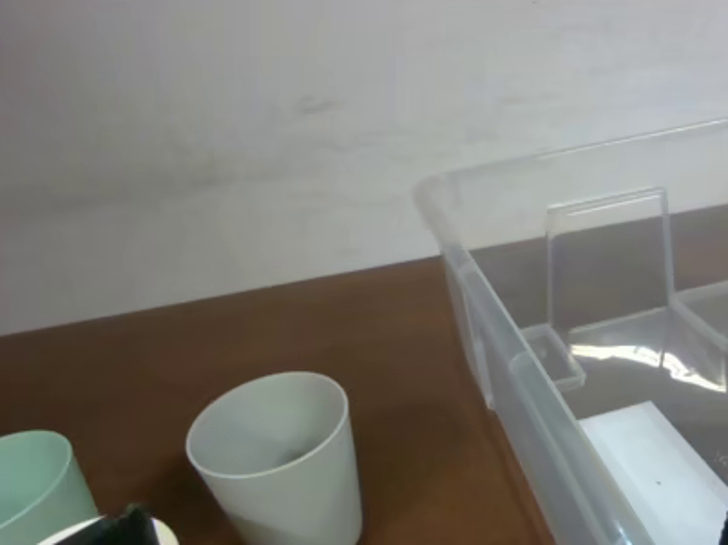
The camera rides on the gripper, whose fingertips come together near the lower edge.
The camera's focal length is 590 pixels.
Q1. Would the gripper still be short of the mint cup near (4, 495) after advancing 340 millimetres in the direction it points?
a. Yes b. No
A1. b

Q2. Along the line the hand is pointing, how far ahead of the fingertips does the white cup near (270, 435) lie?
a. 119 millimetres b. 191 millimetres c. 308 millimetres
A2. b

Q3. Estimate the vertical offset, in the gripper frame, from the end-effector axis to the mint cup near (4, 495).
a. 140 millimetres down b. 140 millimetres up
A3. a

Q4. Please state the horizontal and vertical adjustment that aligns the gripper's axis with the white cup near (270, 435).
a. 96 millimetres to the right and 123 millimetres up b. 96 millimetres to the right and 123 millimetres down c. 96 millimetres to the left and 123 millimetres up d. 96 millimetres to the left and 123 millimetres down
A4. d

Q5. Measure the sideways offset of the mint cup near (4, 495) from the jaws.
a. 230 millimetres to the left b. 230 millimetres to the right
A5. a

